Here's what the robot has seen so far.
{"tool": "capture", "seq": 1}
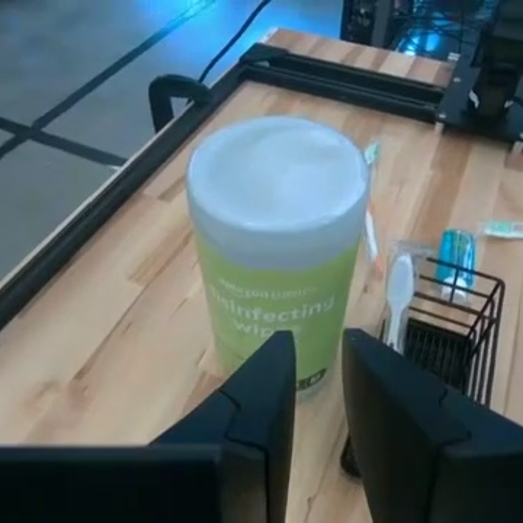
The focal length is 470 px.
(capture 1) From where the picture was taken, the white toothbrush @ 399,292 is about 26.4 cm away.
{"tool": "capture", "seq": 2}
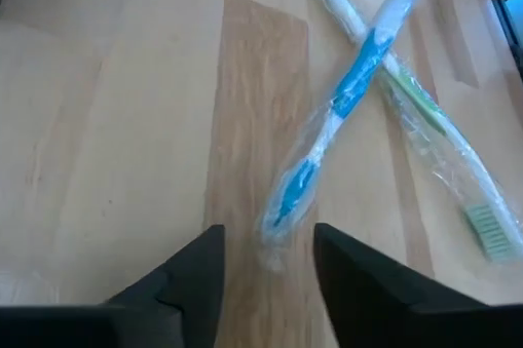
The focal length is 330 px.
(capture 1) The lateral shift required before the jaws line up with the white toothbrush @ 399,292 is 5.6 cm to the right.
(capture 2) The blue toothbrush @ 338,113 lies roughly 6.9 cm from the fingertips.
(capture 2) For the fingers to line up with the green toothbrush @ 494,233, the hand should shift 11.4 cm to the right.
